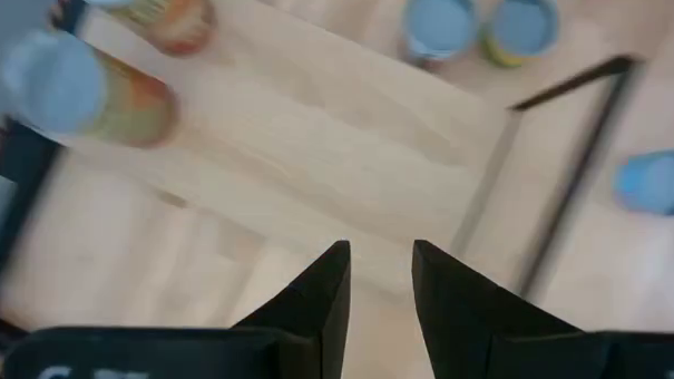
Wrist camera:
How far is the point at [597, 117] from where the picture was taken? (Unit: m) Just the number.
0.360
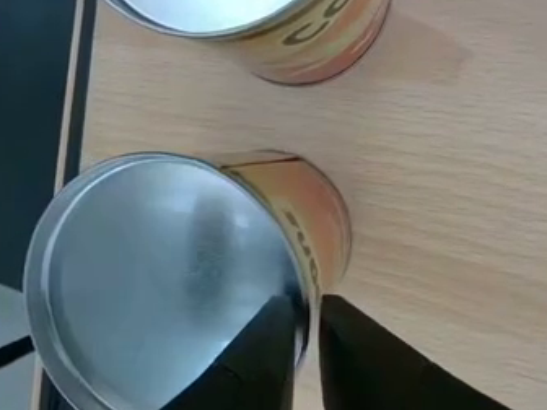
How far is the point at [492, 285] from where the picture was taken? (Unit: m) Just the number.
0.189
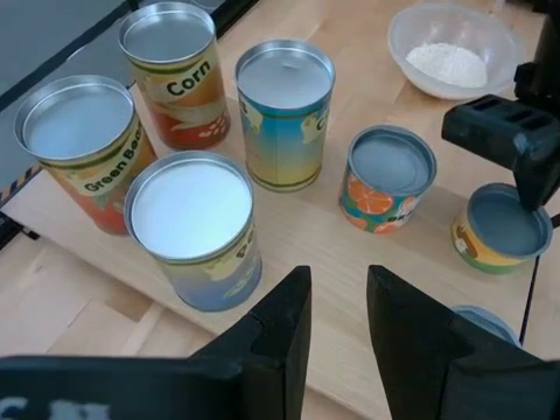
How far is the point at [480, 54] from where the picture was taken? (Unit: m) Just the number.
0.469
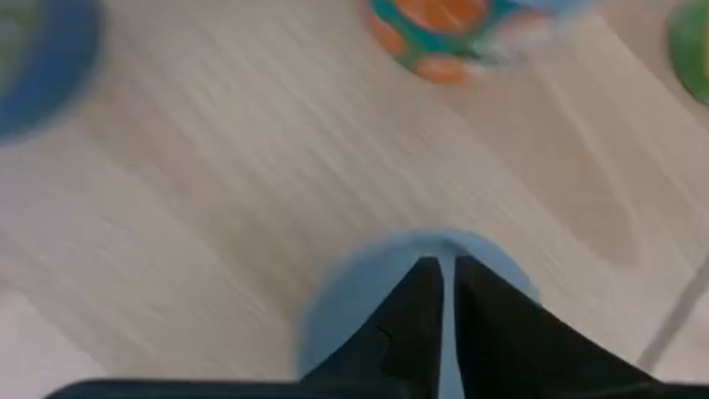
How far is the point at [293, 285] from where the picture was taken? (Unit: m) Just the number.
0.161
